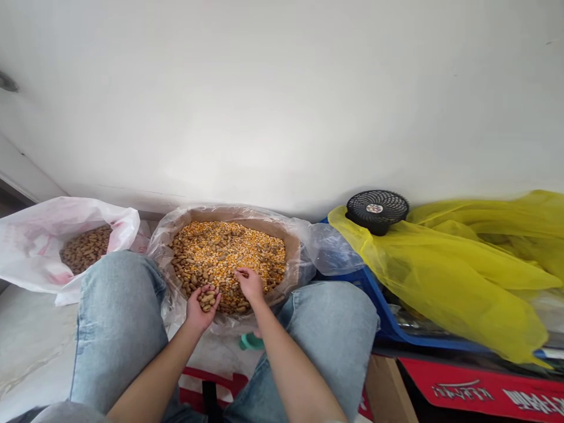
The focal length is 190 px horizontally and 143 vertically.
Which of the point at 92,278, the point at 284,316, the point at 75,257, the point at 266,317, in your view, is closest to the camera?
the point at 92,278

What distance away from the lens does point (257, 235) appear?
80.3cm

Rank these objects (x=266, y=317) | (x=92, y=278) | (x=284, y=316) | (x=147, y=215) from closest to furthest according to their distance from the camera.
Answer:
(x=92, y=278) → (x=266, y=317) → (x=284, y=316) → (x=147, y=215)

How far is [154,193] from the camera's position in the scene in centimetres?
60.8

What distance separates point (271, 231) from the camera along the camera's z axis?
0.78 m

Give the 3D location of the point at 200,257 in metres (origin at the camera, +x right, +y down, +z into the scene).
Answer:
(-0.254, 0.200, 0.555)

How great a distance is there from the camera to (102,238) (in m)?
0.58

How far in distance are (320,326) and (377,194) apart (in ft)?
1.65

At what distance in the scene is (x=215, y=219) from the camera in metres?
0.72

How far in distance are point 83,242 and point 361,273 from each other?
3.204 feet

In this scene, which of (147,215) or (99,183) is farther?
(147,215)

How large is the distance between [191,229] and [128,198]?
1.066 ft

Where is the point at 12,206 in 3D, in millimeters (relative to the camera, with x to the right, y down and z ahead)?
(-963, -23, 400)

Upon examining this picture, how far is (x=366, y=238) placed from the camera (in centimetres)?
58.5

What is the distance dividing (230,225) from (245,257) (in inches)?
8.20

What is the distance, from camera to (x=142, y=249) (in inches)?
24.78

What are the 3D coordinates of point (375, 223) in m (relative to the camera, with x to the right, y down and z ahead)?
(0.268, 0.050, 0.696)

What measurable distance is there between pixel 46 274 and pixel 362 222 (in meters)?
0.97

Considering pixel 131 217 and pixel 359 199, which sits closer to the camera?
pixel 131 217

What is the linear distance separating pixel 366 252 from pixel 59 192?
111.5cm

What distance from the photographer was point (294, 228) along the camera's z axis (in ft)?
2.23

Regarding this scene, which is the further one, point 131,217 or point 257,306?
point 131,217

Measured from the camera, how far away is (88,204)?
43.9 cm
